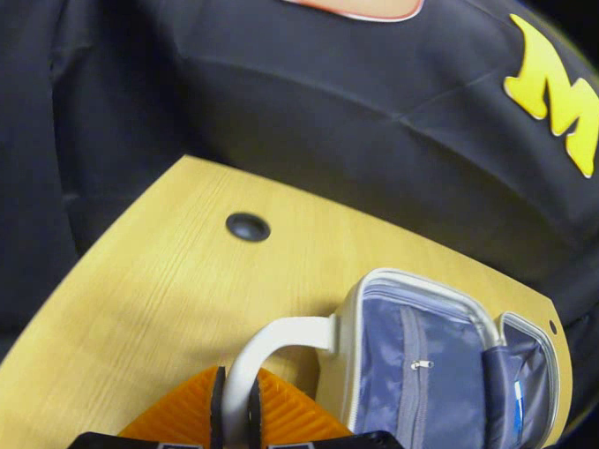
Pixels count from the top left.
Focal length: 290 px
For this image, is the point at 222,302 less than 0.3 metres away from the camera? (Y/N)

Y

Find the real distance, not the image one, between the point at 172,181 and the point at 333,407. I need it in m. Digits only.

0.330

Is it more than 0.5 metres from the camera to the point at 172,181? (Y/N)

N

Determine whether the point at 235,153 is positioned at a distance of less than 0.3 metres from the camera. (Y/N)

N

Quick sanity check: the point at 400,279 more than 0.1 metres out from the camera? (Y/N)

Y

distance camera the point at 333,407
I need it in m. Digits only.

0.131

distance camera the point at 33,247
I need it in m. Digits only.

0.327

